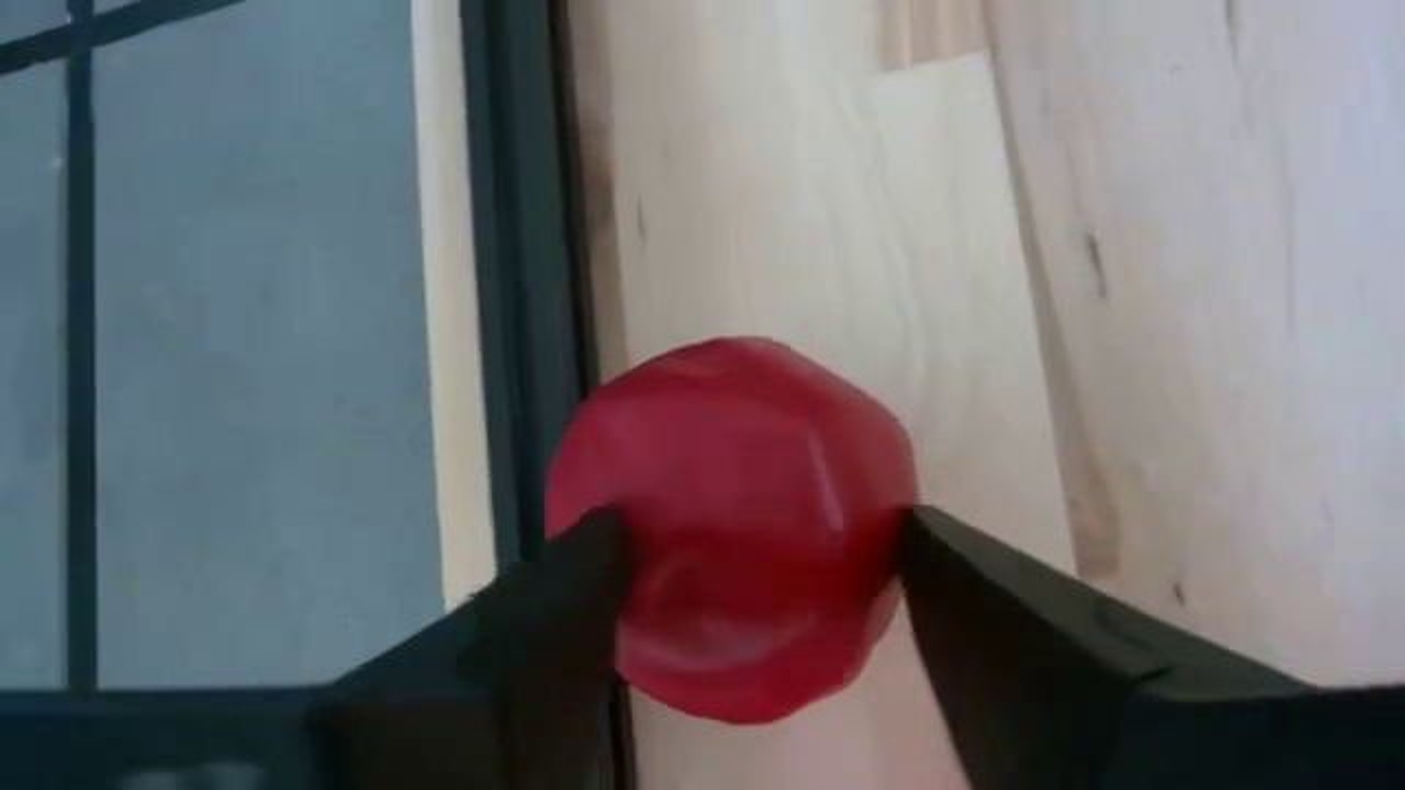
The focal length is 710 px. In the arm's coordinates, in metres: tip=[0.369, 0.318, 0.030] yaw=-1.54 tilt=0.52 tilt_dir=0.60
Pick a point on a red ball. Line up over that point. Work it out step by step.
Red ball: pixel (729, 527)
Going straight down, the gripper lands at: (772, 525)
Gap right in the image ≈ -0.001 m
Gap up in the image ≈ 0.001 m
Image right, in the arm's axes = (cos(yaw), sin(yaw)) = (cos(-1.54), sin(-1.54)) = (0.031, -1.000)
Image up, in the arm's axes = (-sin(yaw), cos(yaw)) = (1.000, 0.031)
Move = gap right × image right + gap up × image up = -0.001 × (0.031, -1.000) + 0.001 × (1.000, 0.031) = (0.001, 0.001) m
Target = tip + move = (0.369, 0.318) + (0.001, 0.001) = (0.370, 0.319) m
Length of the move = √(0.001² + 0.001²) = 0.001 m
Lined up already (within 0.02 m)? 0.001 < 0.02, so yes
